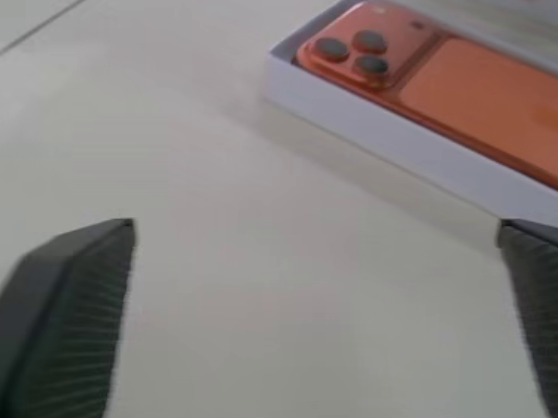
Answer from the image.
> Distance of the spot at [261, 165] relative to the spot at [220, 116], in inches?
1.3 inches.
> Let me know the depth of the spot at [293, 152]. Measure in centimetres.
24.0 centimetres.
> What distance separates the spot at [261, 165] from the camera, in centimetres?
23.2 centimetres.
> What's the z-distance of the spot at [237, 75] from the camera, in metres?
0.272 metres.
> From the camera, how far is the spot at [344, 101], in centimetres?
23.2 centimetres.
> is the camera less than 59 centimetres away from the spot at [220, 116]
Yes.
